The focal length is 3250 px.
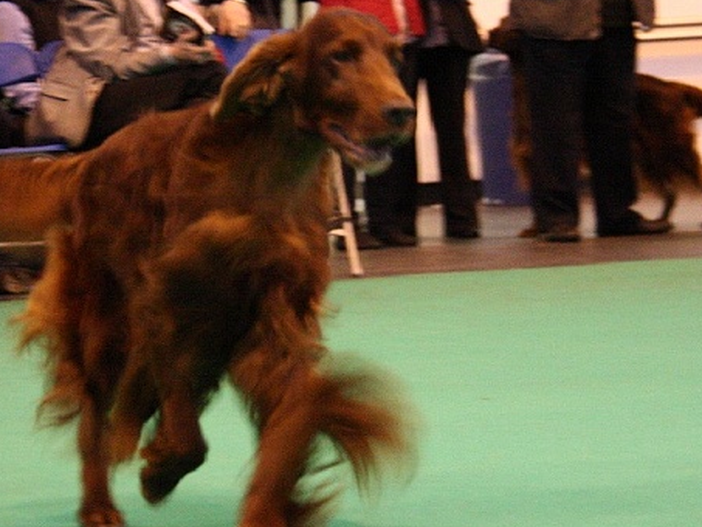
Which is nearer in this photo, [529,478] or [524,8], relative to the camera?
[529,478]

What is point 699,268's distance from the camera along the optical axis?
12763 mm

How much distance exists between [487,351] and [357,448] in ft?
13.6

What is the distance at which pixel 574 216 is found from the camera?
49.3 feet

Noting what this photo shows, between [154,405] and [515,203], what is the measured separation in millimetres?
14251

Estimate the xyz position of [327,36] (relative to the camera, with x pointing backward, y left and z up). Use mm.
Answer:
(-5614, 40, 392)

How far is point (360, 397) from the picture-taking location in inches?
209

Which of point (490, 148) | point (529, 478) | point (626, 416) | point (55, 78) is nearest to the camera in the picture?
point (529, 478)

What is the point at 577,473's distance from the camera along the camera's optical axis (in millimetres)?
6158

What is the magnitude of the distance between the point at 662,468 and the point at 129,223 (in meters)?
1.14

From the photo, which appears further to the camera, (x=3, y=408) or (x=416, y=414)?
(x=3, y=408)

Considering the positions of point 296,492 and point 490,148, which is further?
point 490,148

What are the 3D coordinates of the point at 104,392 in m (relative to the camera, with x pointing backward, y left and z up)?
(-6.00, 0.45, -0.24)

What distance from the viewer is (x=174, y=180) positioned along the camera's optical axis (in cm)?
558

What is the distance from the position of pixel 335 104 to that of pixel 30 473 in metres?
1.53

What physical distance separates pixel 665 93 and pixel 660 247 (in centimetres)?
179

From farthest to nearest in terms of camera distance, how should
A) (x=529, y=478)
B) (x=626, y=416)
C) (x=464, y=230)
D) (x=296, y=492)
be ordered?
(x=464, y=230)
(x=626, y=416)
(x=529, y=478)
(x=296, y=492)

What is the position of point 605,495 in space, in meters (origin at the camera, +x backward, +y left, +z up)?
(-5.76, -0.45, -0.41)

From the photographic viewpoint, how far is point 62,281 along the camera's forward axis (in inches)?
238

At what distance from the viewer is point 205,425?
765 cm

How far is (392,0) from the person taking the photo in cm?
1428

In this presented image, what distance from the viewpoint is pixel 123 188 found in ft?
19.2

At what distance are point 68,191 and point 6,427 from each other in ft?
5.39
